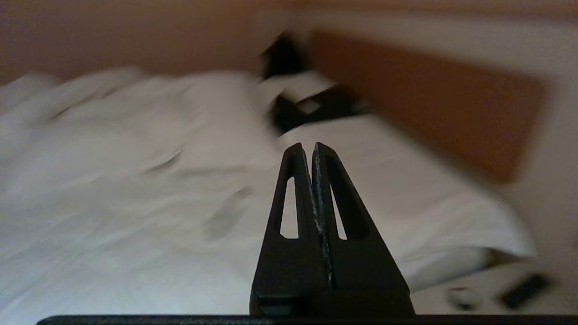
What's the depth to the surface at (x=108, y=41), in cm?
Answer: Maybe 224.6 cm.
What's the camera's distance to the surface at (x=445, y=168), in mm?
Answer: Close to 942 mm.
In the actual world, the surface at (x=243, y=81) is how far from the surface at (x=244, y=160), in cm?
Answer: It comes to 63.0 cm.
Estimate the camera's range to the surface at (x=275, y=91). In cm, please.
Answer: Estimated at 177.9 cm.
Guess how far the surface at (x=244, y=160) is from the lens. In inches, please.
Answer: Roughly 45.9 in from the viewpoint.
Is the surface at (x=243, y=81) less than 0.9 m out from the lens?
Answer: no
